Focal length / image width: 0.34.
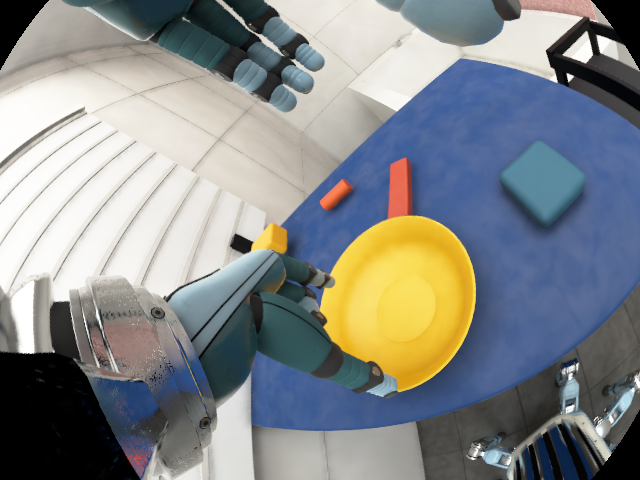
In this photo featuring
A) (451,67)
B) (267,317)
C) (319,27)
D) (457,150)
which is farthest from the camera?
(319,27)

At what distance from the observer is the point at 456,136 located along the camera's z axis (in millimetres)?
274

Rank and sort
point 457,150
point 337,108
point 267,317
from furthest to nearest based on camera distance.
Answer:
point 337,108 > point 457,150 > point 267,317

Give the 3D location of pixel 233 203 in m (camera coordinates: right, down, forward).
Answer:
(-0.314, -0.132, 0.742)

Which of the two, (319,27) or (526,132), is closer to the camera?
(526,132)

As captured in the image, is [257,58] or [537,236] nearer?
[257,58]

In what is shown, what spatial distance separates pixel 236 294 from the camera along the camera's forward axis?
71 mm

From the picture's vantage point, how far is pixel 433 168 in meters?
0.292

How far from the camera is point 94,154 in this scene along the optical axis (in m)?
0.375

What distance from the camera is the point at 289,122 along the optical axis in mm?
2051

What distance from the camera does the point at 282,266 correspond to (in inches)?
4.40

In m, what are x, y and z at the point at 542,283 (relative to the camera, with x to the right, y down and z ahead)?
(0.207, 0.040, 0.124)

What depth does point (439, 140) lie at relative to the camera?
0.302 m

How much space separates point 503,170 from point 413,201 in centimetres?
14.3

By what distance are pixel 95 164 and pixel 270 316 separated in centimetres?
75.6

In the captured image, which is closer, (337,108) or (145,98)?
(145,98)

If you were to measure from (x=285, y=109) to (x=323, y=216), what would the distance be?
39.4 cm

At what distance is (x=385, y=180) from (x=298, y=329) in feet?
1.149

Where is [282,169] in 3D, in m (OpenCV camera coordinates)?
(-0.237, -0.445, 1.316)

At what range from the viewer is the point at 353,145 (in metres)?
2.302

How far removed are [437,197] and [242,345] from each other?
29.4 cm

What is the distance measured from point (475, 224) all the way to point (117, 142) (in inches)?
37.94

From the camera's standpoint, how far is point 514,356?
0.119 metres
